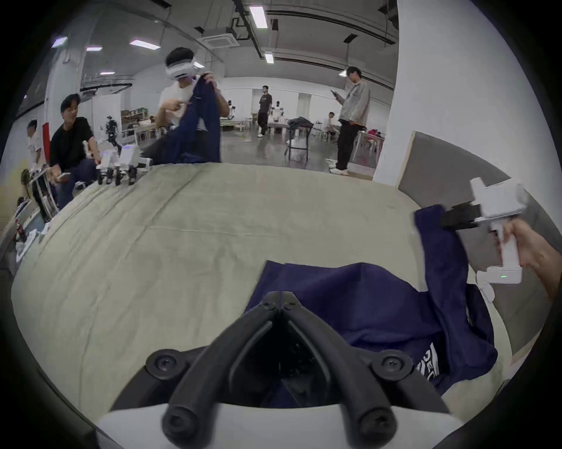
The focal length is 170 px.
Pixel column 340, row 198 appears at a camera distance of 592 mm.
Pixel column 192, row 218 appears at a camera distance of 396 mm.
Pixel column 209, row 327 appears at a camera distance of 199 mm.
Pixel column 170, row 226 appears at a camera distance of 360 mm.
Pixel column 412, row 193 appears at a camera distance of 733 mm.
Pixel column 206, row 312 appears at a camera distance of 216 mm.
